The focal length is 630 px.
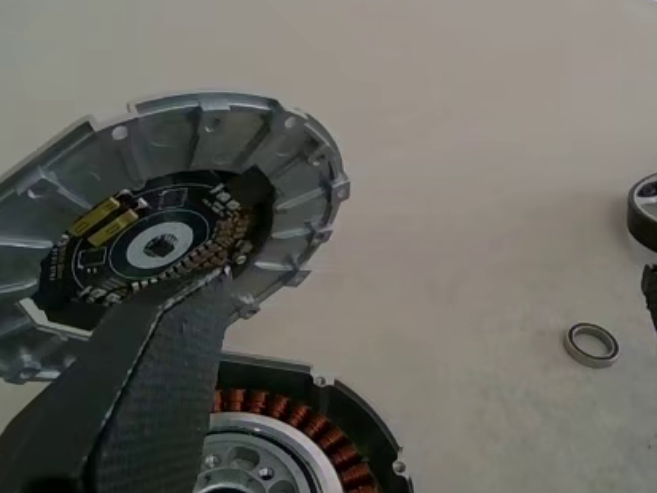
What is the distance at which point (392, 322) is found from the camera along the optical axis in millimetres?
226

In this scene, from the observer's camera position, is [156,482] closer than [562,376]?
Yes

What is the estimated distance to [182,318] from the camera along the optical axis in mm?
84

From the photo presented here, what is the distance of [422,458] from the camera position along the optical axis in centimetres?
18.3

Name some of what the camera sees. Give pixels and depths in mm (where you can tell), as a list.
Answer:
- small ring [590, 344]
- lid [137, 229]: 134 mm

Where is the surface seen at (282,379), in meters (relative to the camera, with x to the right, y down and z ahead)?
(-0.013, 0.037, 0.178)

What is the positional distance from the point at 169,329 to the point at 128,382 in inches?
0.50

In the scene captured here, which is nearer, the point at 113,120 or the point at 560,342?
the point at 113,120

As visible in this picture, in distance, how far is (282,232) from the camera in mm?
158

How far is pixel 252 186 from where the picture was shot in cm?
14.1

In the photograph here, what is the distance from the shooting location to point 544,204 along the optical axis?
0.974 ft

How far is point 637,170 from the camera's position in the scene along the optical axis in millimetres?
329

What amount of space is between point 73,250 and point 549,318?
0.571ft

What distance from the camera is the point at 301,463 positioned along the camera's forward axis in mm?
160

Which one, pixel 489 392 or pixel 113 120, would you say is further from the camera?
pixel 489 392

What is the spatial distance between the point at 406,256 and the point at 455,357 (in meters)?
0.05

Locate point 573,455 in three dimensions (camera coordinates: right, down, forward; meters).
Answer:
(0.074, 0.063, 0.186)
